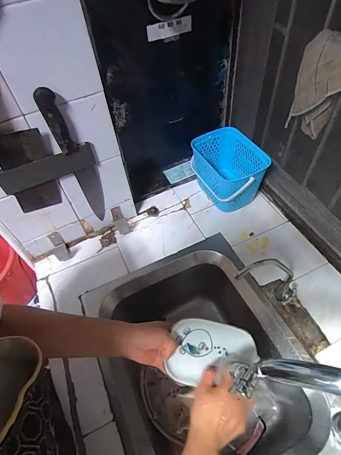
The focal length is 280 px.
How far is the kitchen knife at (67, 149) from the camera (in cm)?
61.2
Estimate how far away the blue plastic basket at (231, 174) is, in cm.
79.3
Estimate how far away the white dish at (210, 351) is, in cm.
49.0
